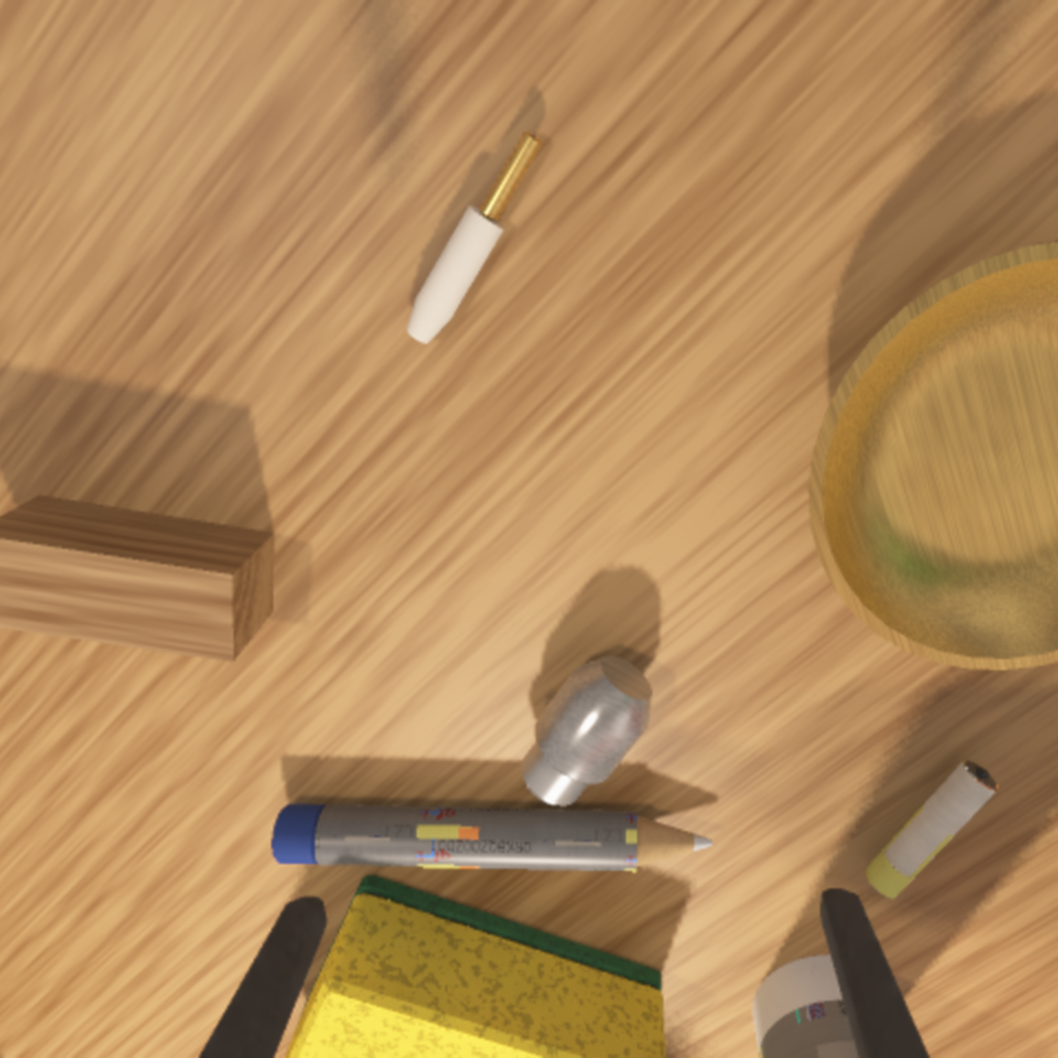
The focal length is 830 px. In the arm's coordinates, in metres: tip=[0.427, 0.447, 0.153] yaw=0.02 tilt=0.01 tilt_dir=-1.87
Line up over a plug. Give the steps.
Plug: at (587, 730)
Where the gripper would land: (587, 697)
Offset right in the image ≈ 0.000 m
Offset up in the image ≈ -0.007 m
Image right, in the arm's axes = (cos(yaw), sin(yaw)) = (cos(0.02), sin(0.02)) = (1.000, 0.020)
Image up, in the arm's axes = (-sin(yaw), cos(yaw)) = (-0.020, 1.000)
Move = offset right × image right + offset up × image up = 0.000 × (1.000, 0.020) + (-0.007) × (-0.020, 1.000) = (0.000, -0.007) m
New position = tip + move = (0.427, 0.447) + (0.000, -0.007) = (0.427, 0.440) m
Distance to move = √(0.000² + (-0.007)²) = 0.007 m
Already lined up (within 0.02 m)? 0.007 < 0.02, so yes
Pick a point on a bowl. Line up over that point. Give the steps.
Bowl: at (1039, 455)
Where the gripper would land: (587, 697)
Offset right in the image ≈ 0.103 m
Offset up in the image ≈ 0.052 m
Image right, in the arm's axes = (cos(yaw), sin(yaw)) = (cos(0.02), sin(0.02)) = (1.000, 0.020)
Image up, in the arm's axes = (-sin(yaw), cos(yaw)) = (-0.020, 1.000)
Move = offset right × image right + offset up × image up = 0.103 × (1.000, 0.020) + 0.052 × (-0.020, 1.000) = (0.102, 0.054) m
New position = tip + move = (0.427, 0.447) + (0.102, 0.054) = (0.529, 0.501) m
Distance to move = √(0.102² + 0.054²) = 0.115 m
Already lined up (within 0.02 m)? 0.115 ≥ 0.02, so no
